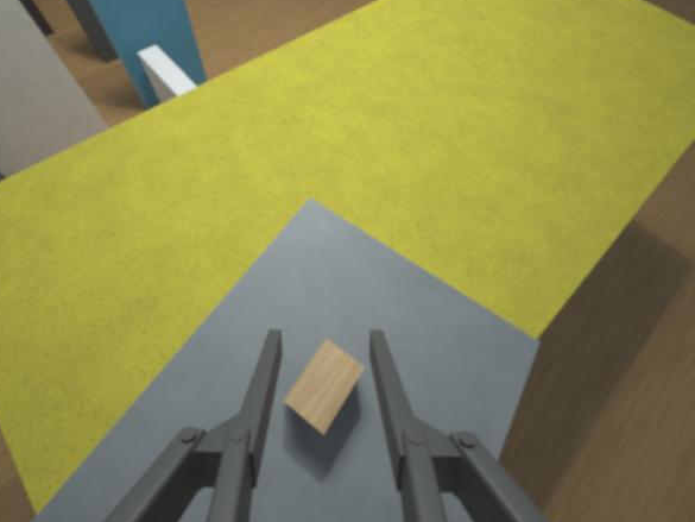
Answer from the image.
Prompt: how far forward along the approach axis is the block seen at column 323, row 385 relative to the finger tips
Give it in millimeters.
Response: Roughly 189 mm ahead of the tips.

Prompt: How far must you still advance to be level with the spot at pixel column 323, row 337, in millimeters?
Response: Something like 286 mm.

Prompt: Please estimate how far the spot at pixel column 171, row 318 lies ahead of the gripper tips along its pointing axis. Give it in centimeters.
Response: Looks like 28.9 cm.

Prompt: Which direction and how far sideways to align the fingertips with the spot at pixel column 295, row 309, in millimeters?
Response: It's 46 mm left.

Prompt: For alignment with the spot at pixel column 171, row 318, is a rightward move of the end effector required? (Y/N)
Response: N

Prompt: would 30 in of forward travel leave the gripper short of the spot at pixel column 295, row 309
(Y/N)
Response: N

